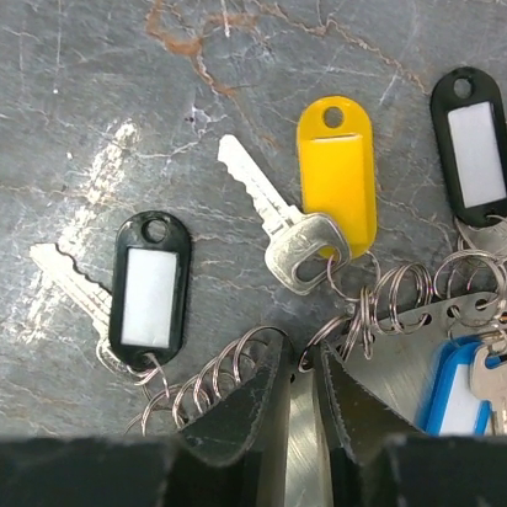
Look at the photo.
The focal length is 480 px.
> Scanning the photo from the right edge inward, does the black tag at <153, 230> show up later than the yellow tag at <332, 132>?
yes
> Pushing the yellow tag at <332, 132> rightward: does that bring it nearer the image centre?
no
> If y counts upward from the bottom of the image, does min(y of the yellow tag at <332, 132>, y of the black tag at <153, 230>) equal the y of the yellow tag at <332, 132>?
no
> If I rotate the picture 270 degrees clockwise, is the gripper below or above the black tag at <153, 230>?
above
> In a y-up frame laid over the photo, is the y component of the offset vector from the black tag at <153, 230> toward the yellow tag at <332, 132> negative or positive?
positive
